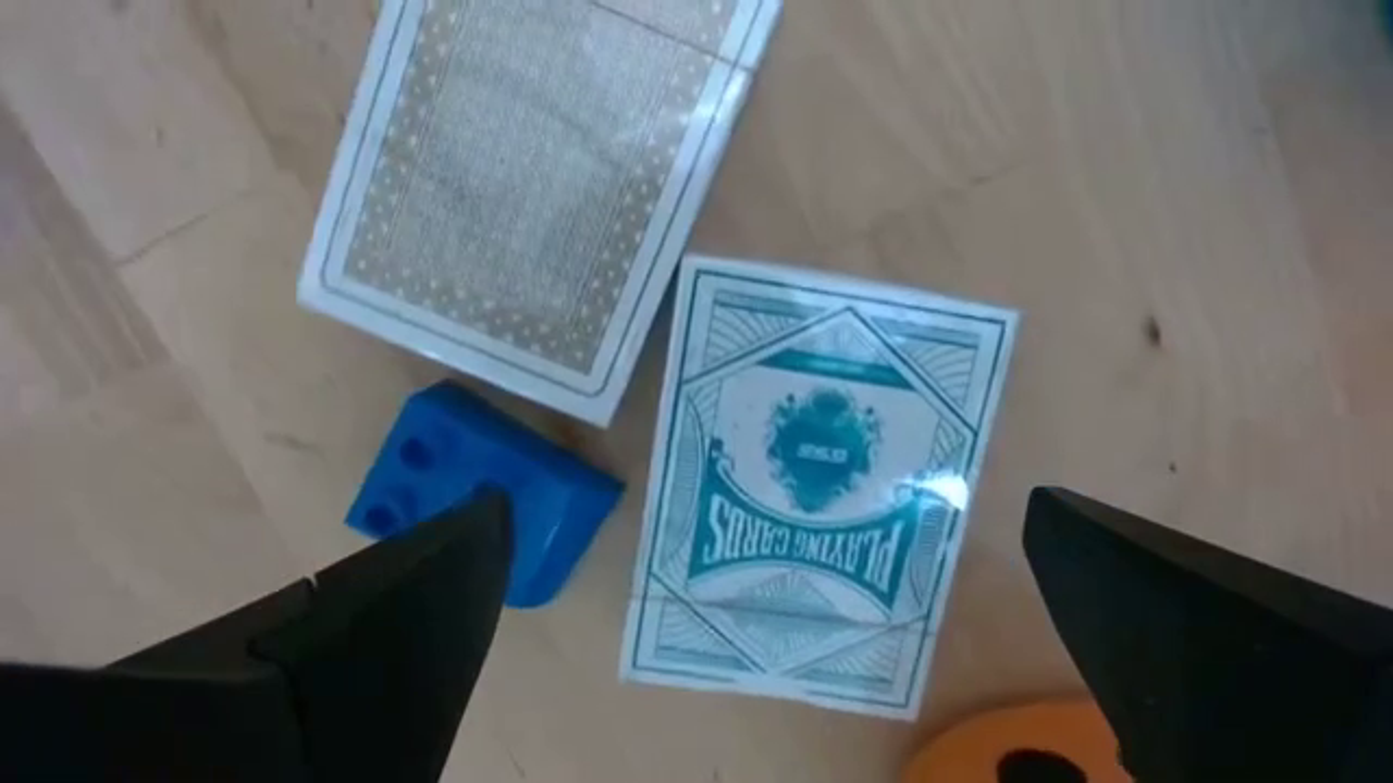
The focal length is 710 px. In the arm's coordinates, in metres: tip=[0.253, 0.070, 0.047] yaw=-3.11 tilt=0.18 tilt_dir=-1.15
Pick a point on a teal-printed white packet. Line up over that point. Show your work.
Teal-printed white packet: pixel (817, 512)
Going straight down, the gripper lands at: (764, 460)
Offset right in the image ~ 0.011 m
Offset up in the image ~ -0.011 m
Image right, in the arm's axes = (cos(yaw), sin(yaw)) = (cos(-3.11), sin(-3.11)) = (-1.000, -0.032)
Image up, in the arm's axes = (-sin(yaw), cos(yaw)) = (0.032, -1.000)
Move = offset right * image right + offset up * image up = 0.011 * (-1.000, -0.032) + (-0.011) * (0.032, -1.000) = (-0.011, 0.011) m
New position = tip + move = (0.253, 0.070) + (-0.011, 0.011) = (0.242, 0.081) m
Distance to move = sqrt((-0.011)**2 + 0.011**2) = 0.016 m
Already lined up (within 0.02 m)? 0.016 < 0.02, so yes
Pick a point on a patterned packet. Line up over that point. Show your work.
Patterned packet: pixel (534, 185)
Going straight down, the gripper lands at: (764, 460)
Offset right in the image ~ -0.043 m
Offset up in the image ~ 0.052 m
Image right, in the arm's axes = (cos(yaw), sin(yaw)) = (cos(-3.11), sin(-3.11)) = (-1.000, -0.032)
Image up, in the arm's axes = (-sin(yaw), cos(yaw)) = (0.032, -1.000)
Move = offset right * image right + offset up * image up = -0.043 * (-1.000, -0.032) + 0.052 * (0.032, -1.000) = (0.045, -0.051) m
New position = tip + move = (0.253, 0.070) + (0.045, -0.051) = (0.298, 0.019) m
Distance to move = sqrt(0.045**2 + (-0.051)**2) = 0.068 m
Already lined up (within 0.02 m)? 0.068 >= 0.02, so no
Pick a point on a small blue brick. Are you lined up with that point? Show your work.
Small blue brick: pixel (556, 510)
Going straight down, the gripper lands at: (764, 460)
Offset right in the image ~ -0.042 m
Offset up in the image ~ -0.012 m
Image right, in the arm's axes = (cos(yaw), sin(yaw)) = (cos(-3.11), sin(-3.11)) = (-1.000, -0.032)
Image up, in the arm's axes = (-sin(yaw), cos(yaw)) = (0.032, -1.000)
Move = offset right * image right + offset up * image up = -0.042 * (-1.000, -0.032) + (-0.012) * (0.032, -1.000) = (0.042, 0.013) m
New position = tip + move = (0.253, 0.070) + (0.042, 0.013) = (0.295, 0.083) m
Distance to move = sqrt(0.042**2 + 0.013**2) = 0.044 m
Lined up (within 0.02 m)? 0.044 >= 0.02, so no
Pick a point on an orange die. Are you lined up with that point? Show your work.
Orange die: pixel (1024, 749)
Going straight down, the gripper lands at: (764, 460)
Offset right in the image ~ 0.057 m
Offset up in the image ~ -0.066 m
Image right, in the arm's axes = (cos(yaw), sin(yaw)) = (cos(-3.11), sin(-3.11)) = (-1.000, -0.032)
Image up, in the arm's axes = (-sin(yaw), cos(yaw)) = (0.032, -1.000)
Move = offset right * image right + offset up * image up = 0.057 * (-1.000, -0.032) + (-0.066) * (0.032, -1.000) = (-0.059, 0.064) m
New position = tip + move = (0.253, 0.070) + (-0.059, 0.064) = (0.194, 0.134) m
Distance to move = sqrt((-0.059)**2 + 0.064**2) = 0.087 m
Lined up (within 0.02 m)? 0.087 >= 0.02, so no
